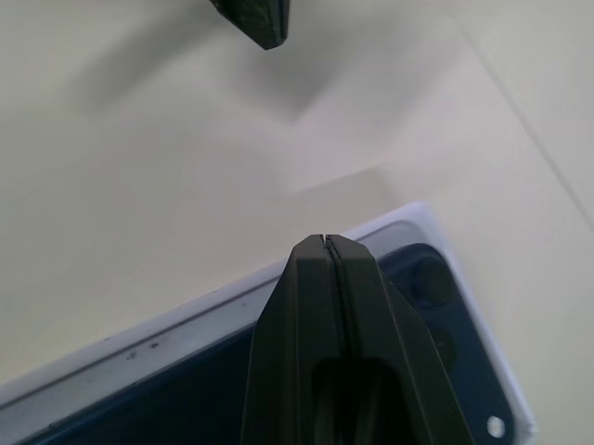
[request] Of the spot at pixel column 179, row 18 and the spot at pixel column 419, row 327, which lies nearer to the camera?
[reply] spot at pixel column 419, row 327
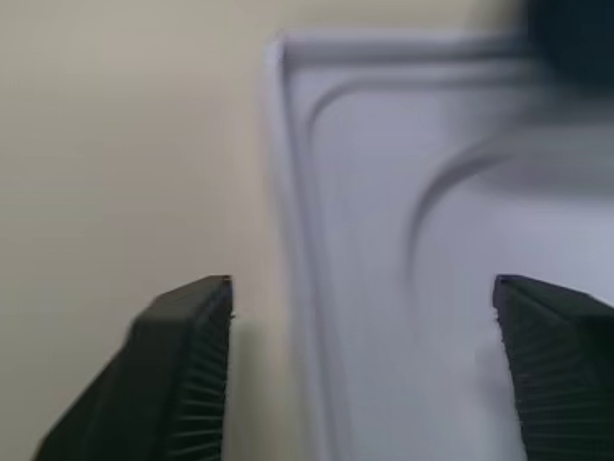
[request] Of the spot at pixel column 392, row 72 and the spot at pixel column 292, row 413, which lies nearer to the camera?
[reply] spot at pixel column 292, row 413
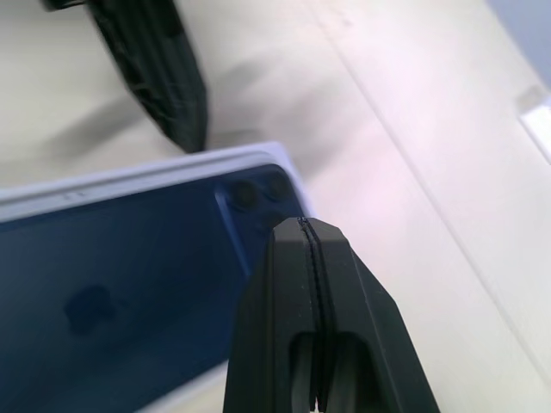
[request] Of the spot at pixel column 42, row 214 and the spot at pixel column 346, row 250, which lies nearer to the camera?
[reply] spot at pixel column 346, row 250
